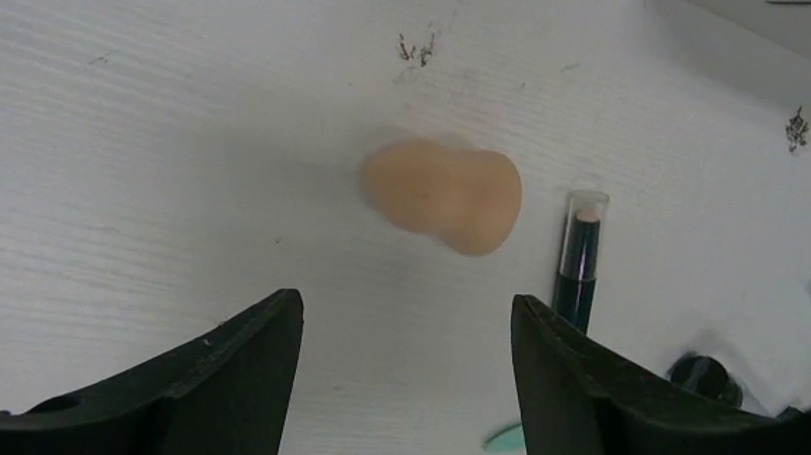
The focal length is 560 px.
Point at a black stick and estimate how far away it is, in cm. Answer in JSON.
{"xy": [582, 258], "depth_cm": 24.2}
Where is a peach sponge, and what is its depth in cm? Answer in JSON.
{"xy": [441, 192], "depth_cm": 19.0}
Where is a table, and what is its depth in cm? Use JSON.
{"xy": [145, 104], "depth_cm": 18.0}
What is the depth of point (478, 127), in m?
0.218
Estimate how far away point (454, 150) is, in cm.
21.8
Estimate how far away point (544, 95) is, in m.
0.222
